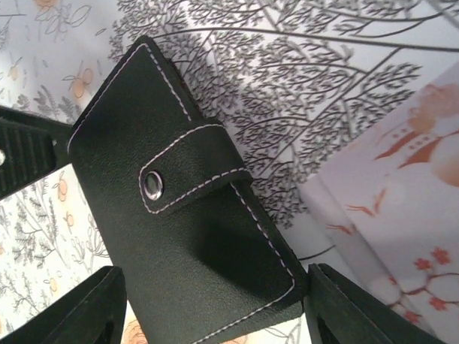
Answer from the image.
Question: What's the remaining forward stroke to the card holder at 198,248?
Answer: Something like 0.011 meters.

